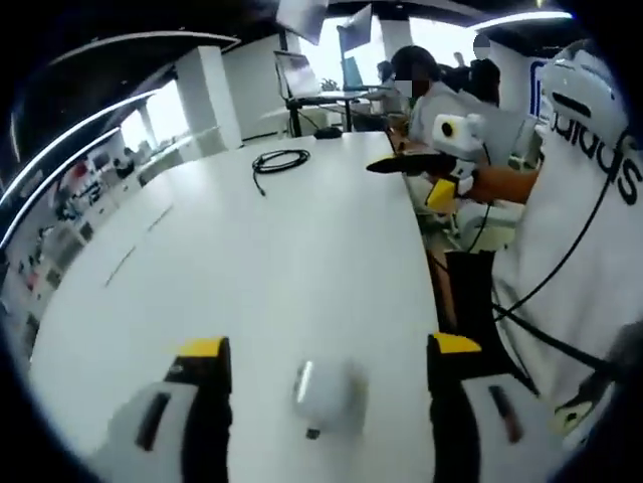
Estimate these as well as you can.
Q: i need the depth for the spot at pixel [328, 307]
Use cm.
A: Depth: 19.7 centimeters.
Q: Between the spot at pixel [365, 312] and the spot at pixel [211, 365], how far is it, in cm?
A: It's about 14.6 centimeters.
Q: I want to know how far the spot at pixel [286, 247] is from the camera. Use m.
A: It's 0.272 meters away.
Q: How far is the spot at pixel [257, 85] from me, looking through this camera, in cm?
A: 358.5 centimeters from the camera.
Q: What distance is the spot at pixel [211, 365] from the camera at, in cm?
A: Its depth is about 6.9 centimeters.
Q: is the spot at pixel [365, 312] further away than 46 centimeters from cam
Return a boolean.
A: false
